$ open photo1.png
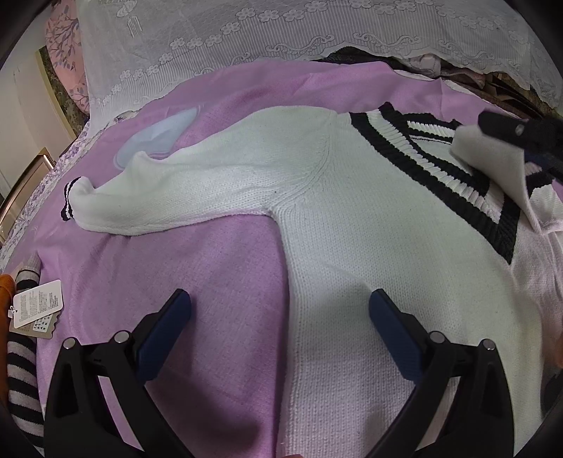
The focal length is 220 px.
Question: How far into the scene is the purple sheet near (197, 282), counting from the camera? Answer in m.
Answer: The camera is 0.114 meters from the purple sheet near (197, 282).

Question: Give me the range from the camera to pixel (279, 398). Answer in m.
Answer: I'd estimate 0.080 meters.

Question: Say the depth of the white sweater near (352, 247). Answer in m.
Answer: It's about 0.118 meters away.

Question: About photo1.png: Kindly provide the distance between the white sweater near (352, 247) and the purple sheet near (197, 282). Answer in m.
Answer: I'd say 0.090 meters.

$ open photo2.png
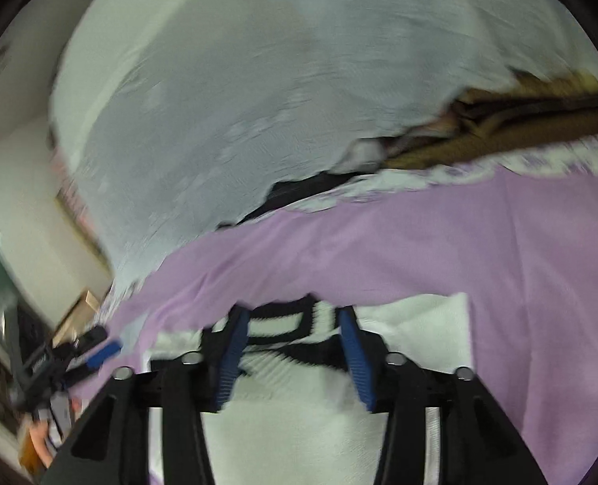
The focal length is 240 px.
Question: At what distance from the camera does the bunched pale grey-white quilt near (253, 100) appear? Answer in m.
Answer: Looks like 0.446 meters.

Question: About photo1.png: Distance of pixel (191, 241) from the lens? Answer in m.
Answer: Roughly 0.133 meters.

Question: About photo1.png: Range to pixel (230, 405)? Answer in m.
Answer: 0.074 meters, roughly.

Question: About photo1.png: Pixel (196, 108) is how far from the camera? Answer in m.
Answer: 0.266 meters, roughly.

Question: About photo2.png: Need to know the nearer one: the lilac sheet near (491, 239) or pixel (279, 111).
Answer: I'd say the lilac sheet near (491, 239).

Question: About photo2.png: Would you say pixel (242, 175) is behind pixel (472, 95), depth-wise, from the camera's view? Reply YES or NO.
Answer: YES

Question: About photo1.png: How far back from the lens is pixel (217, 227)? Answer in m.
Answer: That's 0.135 meters.

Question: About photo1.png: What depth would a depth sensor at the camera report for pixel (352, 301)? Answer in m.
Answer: I'd say 0.101 meters.

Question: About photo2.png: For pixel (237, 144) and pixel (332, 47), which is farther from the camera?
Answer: Pixel (237, 144).

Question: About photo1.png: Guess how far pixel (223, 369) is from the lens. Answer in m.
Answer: Roughly 0.085 meters from the viewpoint.

